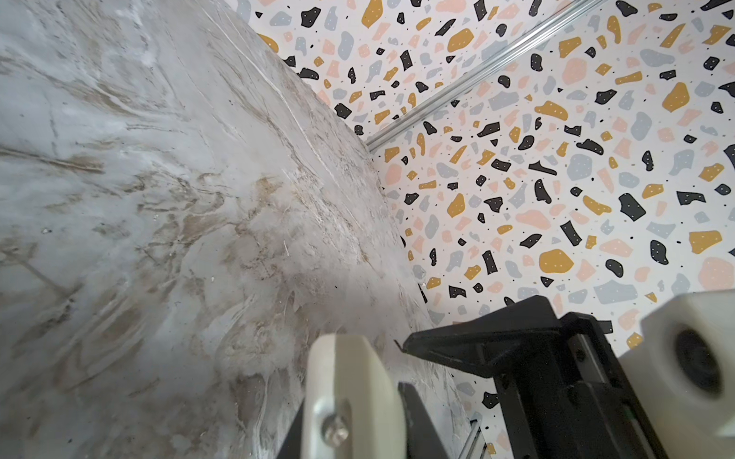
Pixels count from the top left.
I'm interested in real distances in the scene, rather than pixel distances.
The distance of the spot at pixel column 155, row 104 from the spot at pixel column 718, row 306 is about 14.2 inches.
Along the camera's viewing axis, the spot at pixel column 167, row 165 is 10.0 inches out.
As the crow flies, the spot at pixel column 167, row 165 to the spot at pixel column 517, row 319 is 10.8 inches.
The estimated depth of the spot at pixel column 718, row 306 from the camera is 4.0 inches.
